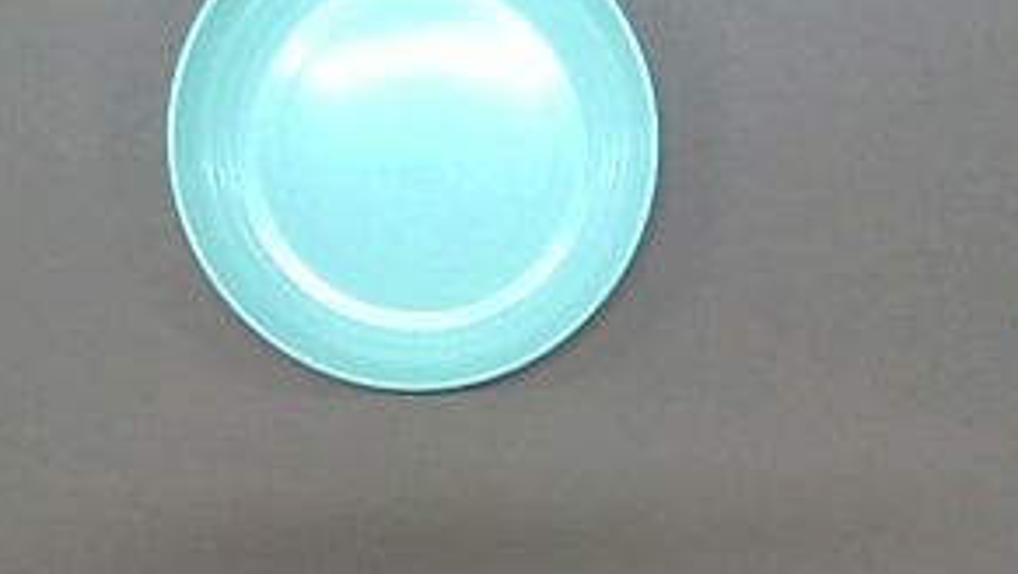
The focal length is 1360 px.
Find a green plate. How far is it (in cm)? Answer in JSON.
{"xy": [414, 117], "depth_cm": 56.1}
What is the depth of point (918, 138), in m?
0.57
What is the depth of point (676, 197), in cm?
57.3
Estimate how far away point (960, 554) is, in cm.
59.9
